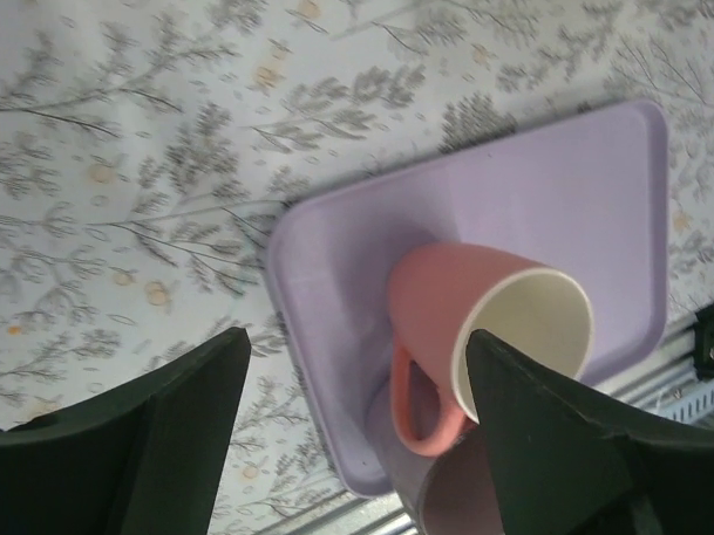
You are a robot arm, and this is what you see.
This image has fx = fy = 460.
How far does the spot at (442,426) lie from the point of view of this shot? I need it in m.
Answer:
Its depth is about 0.223 metres.
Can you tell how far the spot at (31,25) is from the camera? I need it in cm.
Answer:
20.4 centimetres from the camera.
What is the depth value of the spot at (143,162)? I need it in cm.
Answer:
Maybe 23.1 centimetres.
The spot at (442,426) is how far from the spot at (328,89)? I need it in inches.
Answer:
Around 7.4 inches, point to point.
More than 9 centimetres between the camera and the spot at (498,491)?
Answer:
yes
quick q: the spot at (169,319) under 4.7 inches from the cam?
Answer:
no
